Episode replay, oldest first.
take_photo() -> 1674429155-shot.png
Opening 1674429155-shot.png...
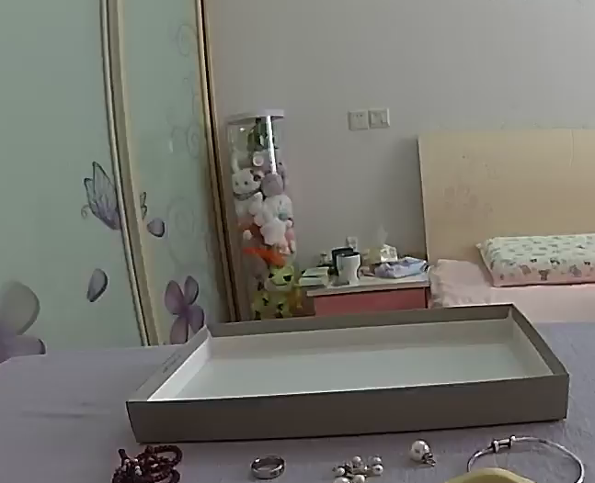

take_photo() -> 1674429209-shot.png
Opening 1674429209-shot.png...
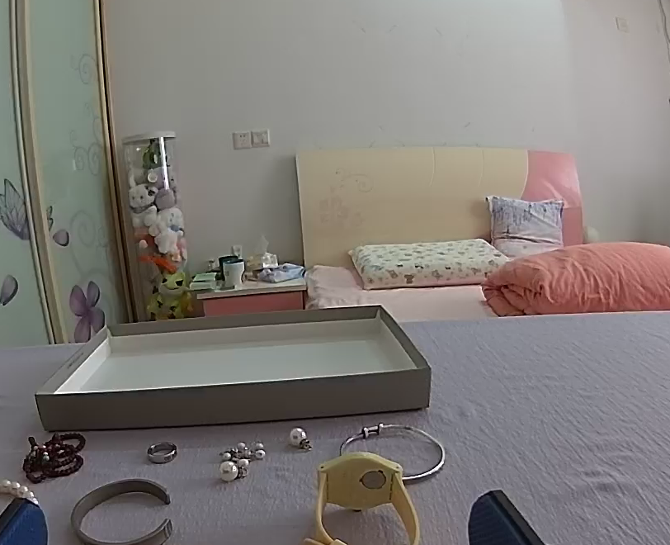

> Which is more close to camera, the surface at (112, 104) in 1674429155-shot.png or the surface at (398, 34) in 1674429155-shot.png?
the surface at (112, 104) in 1674429155-shot.png
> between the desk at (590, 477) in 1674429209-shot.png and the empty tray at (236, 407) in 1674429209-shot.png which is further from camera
the empty tray
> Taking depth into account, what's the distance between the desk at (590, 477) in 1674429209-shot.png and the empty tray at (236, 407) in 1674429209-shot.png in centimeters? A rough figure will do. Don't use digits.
twenty-seven centimetres
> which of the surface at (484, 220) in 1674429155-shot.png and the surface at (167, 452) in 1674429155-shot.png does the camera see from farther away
the surface at (484, 220) in 1674429155-shot.png
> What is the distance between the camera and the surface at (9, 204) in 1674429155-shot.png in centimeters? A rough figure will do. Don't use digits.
one hundred eighteen centimetres
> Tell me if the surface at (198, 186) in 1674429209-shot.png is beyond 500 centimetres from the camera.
nope
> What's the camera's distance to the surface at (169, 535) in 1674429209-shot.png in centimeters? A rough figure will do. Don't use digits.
twenty-five centimetres
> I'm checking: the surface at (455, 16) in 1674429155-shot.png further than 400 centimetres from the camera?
nope
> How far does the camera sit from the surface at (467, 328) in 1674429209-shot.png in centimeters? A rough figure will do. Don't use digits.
sixty centimetres
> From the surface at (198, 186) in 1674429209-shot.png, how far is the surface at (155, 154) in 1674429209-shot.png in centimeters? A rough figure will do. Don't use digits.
twenty-nine centimetres
